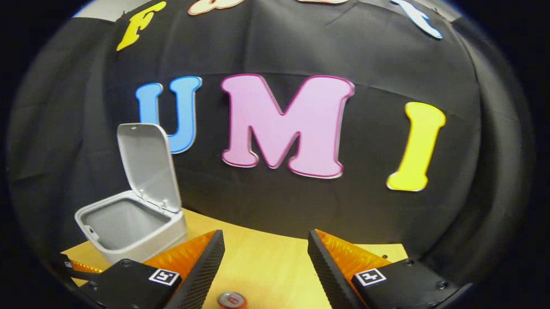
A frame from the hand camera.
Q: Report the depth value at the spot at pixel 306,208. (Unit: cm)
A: 53 cm
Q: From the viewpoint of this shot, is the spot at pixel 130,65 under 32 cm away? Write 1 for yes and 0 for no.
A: 0
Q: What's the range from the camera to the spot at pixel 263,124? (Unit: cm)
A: 47 cm
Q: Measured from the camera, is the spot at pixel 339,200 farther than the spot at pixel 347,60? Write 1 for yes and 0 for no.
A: 1
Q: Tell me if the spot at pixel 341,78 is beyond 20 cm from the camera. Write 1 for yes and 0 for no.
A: 1
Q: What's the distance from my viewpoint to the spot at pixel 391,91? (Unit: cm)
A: 38 cm
